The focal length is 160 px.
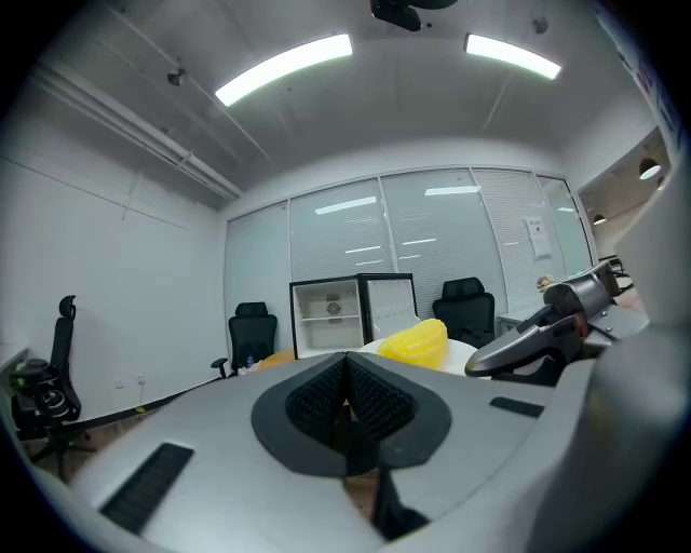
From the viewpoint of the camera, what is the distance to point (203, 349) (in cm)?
152.6

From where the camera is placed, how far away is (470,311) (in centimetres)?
109.4

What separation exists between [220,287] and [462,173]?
3332 mm

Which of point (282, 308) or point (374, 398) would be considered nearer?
point (374, 398)

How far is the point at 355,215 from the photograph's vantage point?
1630 millimetres

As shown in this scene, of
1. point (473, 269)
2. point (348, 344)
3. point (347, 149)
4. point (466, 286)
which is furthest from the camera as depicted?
point (347, 149)

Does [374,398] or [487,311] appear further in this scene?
[487,311]

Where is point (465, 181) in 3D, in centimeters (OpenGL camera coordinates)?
(133.7, 102.1, -141.6)

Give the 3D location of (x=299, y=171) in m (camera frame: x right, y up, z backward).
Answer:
(-0.596, 1.356, -1.897)

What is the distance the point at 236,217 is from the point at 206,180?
65.9 cm

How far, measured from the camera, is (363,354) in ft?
0.336

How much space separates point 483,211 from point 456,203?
1.022ft

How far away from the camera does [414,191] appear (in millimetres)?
1526

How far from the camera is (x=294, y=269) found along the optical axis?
168.9 cm

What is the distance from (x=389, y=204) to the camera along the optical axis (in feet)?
5.120

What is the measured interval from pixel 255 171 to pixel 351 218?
185.6cm

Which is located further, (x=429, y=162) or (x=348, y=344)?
(x=429, y=162)

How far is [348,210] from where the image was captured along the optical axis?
1661mm

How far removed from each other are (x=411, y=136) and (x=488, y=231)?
1493 mm

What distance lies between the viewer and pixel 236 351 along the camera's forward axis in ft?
4.493

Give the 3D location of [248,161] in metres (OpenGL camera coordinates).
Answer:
(-1.622, 1.906, -2.193)

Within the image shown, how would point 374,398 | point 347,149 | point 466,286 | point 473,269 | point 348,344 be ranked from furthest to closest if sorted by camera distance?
point 347,149 > point 473,269 > point 466,286 > point 348,344 > point 374,398

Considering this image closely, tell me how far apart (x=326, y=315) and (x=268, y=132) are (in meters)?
2.694
